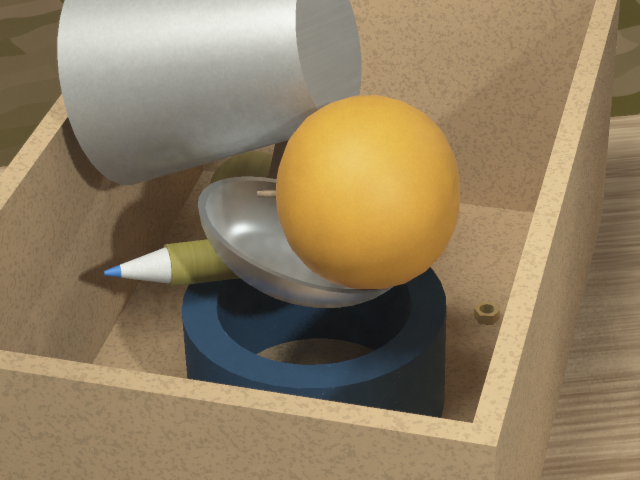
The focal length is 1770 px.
- Judging by depth only, is the surface at (437, 53) nearer to the viewer than the cup @ (198, 77)?
- nope
- The surface at (287, 155) is it farther from camera than the nut @ (487, 313)?
- nope
- distance camera the surface at (546, 104)
- 0.79 m
- Give me the range from the camera to the surface at (280, 147).
- 0.73 m
- Under 1 m from the camera, the surface at (53, 418)?
- yep
